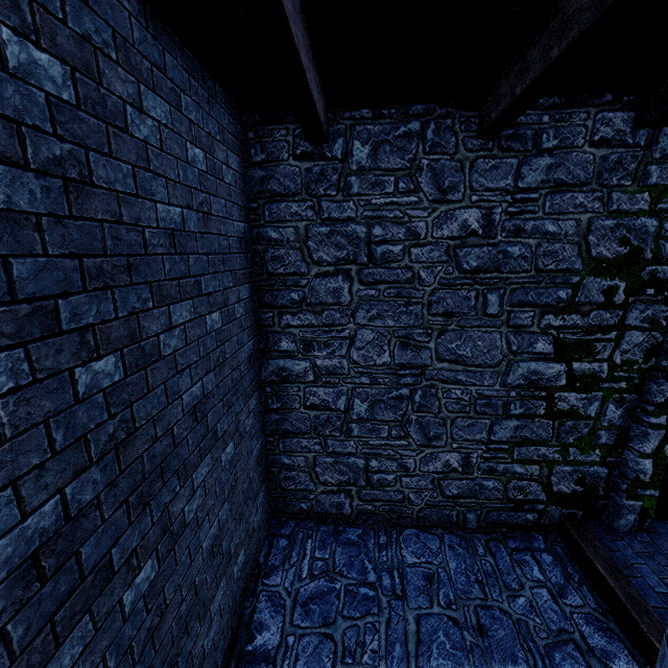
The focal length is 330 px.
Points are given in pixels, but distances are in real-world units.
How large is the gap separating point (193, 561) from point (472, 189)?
495 cm

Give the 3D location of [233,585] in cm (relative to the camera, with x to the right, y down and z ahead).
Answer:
(-117, 291, 387)

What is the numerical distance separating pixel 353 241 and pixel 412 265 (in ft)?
2.77

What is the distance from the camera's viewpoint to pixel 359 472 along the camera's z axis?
5207 mm

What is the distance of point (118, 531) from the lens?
80.5 inches

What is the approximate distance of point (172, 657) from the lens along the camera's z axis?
2635mm

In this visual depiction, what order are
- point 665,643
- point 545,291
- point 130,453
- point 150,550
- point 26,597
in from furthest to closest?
point 545,291, point 150,550, point 130,453, point 26,597, point 665,643

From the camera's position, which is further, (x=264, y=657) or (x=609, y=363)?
(x=609, y=363)

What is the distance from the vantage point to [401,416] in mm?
4930

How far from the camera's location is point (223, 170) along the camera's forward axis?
3582mm

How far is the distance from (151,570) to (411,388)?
355 cm

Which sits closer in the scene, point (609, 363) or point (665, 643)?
point (665, 643)

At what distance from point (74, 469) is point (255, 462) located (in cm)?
312

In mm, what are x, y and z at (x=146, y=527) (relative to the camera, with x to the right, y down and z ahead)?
(-1297, 1341, 2312)

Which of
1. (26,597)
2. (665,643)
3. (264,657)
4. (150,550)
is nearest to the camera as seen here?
(665,643)

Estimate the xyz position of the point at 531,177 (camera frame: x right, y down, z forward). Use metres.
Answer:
(2.39, -1.89, 4.04)

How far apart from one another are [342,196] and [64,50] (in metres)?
3.01

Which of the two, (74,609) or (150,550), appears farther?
(150,550)

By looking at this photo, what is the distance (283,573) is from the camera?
4.63 metres

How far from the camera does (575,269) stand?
425 centimetres

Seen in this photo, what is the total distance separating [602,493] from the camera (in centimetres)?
495

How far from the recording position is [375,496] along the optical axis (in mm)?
5285

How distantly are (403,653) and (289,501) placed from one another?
2441 millimetres
